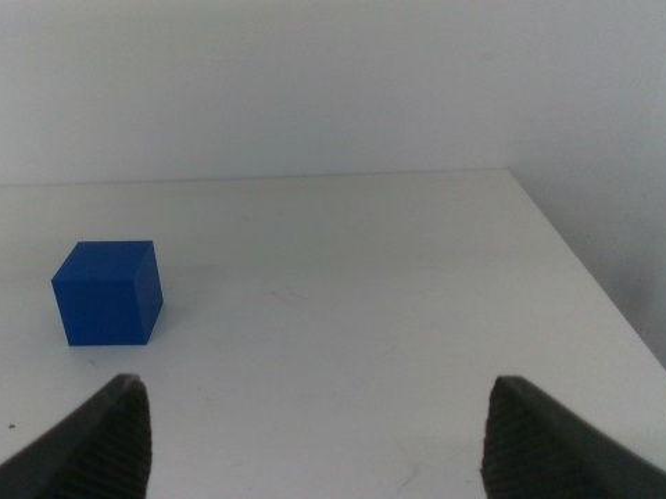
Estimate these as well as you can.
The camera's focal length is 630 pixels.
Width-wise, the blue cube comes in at 7.1 centimetres.
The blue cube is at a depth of 38.7 centimetres.
